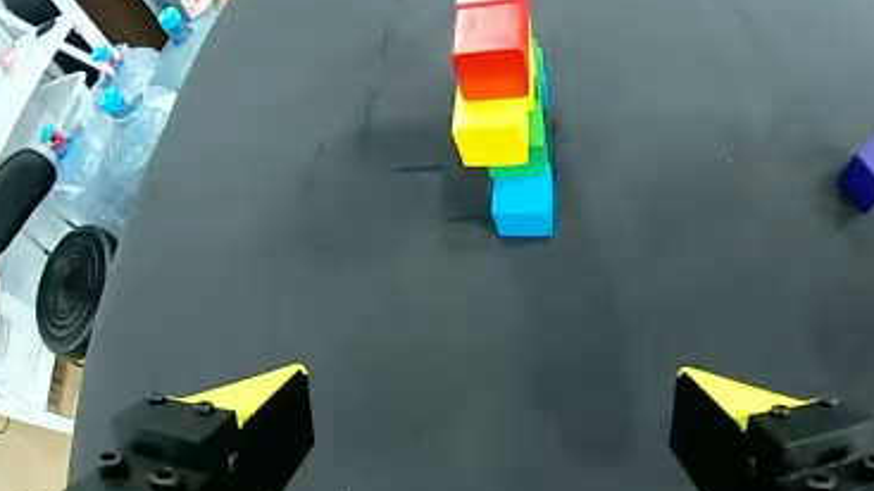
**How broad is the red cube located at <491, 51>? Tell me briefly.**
About 3.1 cm.

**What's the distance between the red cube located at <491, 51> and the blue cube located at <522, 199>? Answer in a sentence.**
The distance is about 8.9 cm.

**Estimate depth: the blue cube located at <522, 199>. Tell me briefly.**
Approximately 26.2 cm.

